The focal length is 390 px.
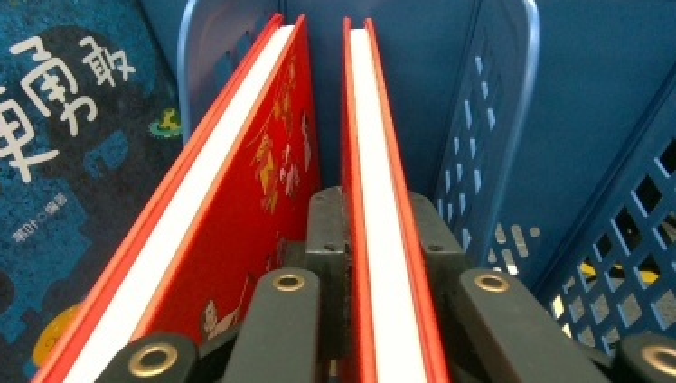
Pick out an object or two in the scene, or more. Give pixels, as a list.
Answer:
- red book (384, 203)

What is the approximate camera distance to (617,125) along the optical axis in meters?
0.18

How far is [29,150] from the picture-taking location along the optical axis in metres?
0.13

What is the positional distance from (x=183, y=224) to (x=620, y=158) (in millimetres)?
198

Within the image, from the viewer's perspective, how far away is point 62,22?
0.14 m

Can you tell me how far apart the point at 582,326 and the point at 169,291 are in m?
0.21

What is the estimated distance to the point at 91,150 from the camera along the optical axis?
5.96 inches

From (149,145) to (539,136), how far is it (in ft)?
0.60

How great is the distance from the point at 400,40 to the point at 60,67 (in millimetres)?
131

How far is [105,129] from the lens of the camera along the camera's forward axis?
0.16 m

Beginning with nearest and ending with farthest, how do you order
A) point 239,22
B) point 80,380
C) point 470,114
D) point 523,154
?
1. point 80,380
2. point 239,22
3. point 470,114
4. point 523,154

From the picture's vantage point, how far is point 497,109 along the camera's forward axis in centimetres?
11.0

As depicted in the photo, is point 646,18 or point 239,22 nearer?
point 239,22

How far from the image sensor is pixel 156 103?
185mm

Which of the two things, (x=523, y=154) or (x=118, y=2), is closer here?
(x=118, y=2)

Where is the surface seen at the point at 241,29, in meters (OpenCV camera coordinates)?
(-0.031, -0.052, 0.125)

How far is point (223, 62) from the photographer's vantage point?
0.11 m

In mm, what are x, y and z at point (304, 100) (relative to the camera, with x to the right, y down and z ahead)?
(-14, -39, 167)
